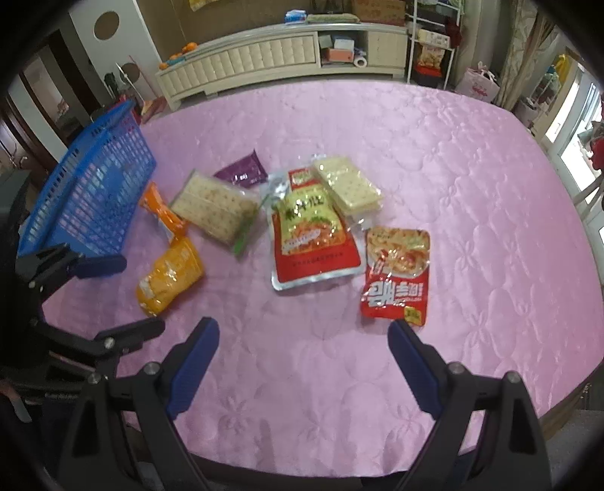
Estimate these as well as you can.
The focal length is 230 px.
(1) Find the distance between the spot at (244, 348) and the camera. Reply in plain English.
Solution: The spot at (244, 348) is at a depth of 18.1 centimetres.
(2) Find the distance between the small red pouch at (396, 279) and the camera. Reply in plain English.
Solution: The small red pouch at (396, 279) is at a depth of 18.6 centimetres.
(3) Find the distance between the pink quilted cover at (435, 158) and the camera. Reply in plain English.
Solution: The pink quilted cover at (435, 158) is at a depth of 24.2 centimetres.
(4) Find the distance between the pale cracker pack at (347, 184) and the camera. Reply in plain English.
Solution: The pale cracker pack at (347, 184) is at a depth of 21.9 centimetres.
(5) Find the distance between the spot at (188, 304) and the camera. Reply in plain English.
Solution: The spot at (188, 304) is at a depth of 20.1 centimetres.
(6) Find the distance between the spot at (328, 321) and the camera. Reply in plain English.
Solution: The spot at (328, 321) is at a depth of 18.3 centimetres.
